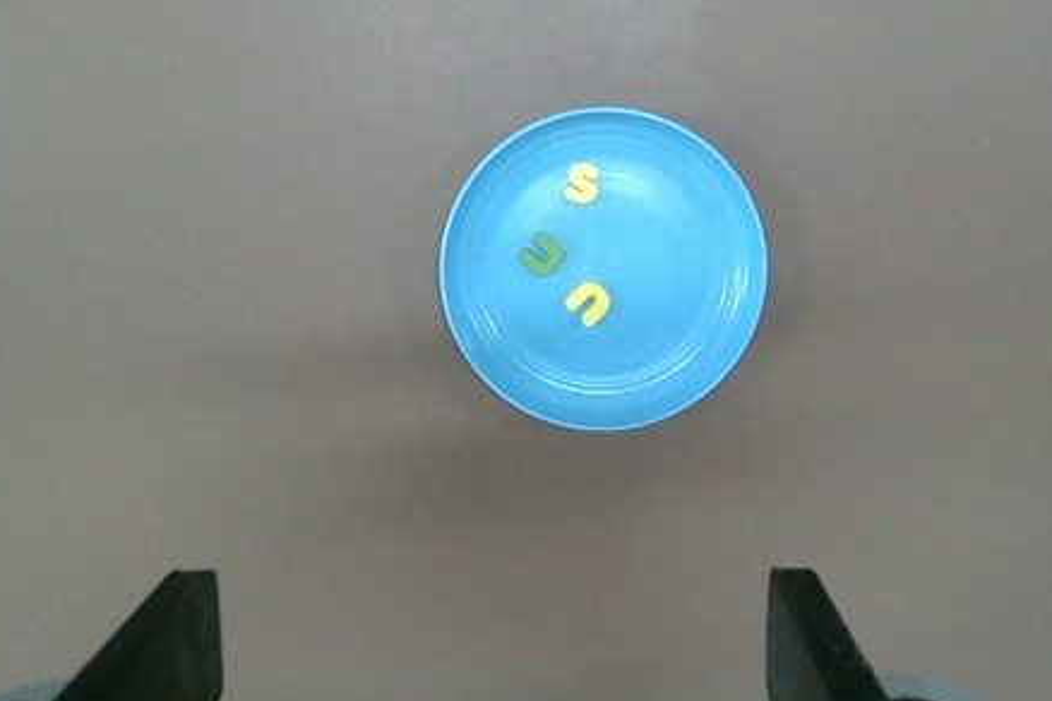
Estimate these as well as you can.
Operator: Check whether the width of the blue plate is under 12 centimeters. Write 1 for yes and 0 for no.
Robot: 0
Operator: From the camera, how far is the blue plate in cm?
Robot: 57.8 centimeters
